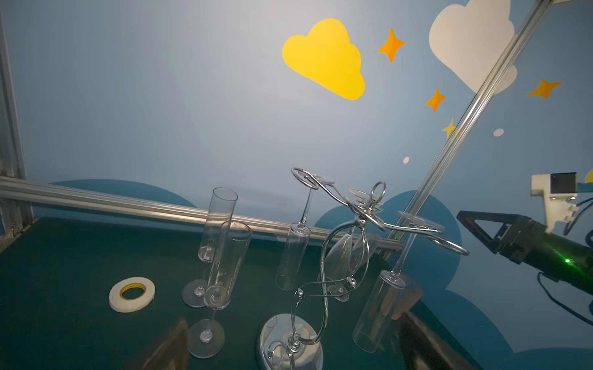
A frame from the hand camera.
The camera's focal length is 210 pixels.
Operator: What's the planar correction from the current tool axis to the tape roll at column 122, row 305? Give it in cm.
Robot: 31 centimeters to the left, 23 centimeters down.
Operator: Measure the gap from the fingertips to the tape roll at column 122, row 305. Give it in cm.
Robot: Approximately 44 centimeters.
